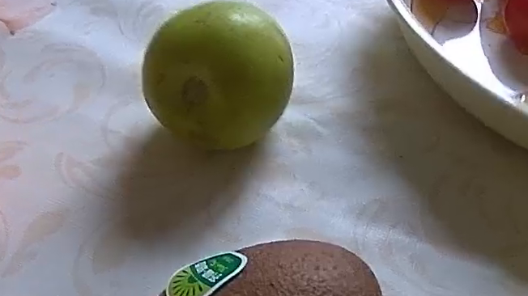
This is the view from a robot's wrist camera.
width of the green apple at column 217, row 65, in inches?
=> 2.0 in.
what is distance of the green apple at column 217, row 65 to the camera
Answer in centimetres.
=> 18.9 cm.
